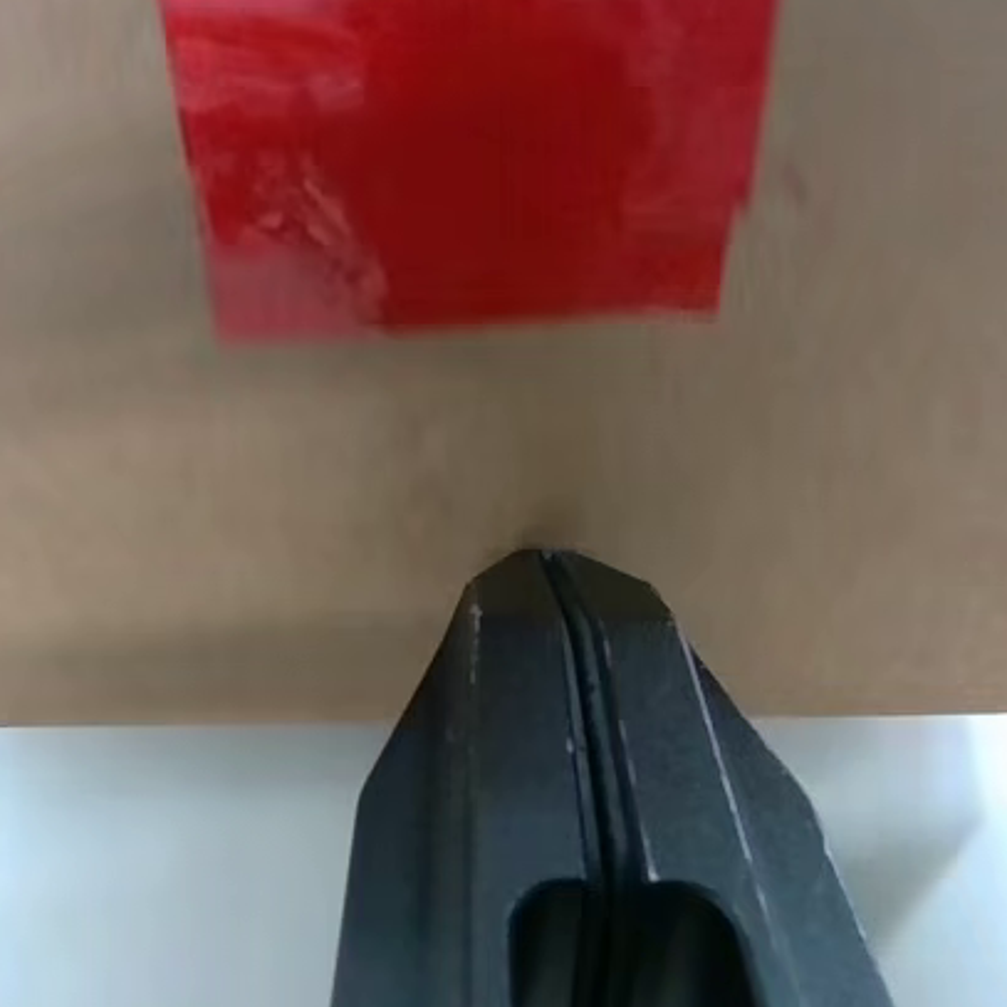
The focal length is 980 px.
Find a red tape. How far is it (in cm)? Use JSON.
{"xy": [471, 137], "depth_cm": 6.8}
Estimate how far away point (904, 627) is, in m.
0.10
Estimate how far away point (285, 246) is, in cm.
7.2
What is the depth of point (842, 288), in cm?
7.8
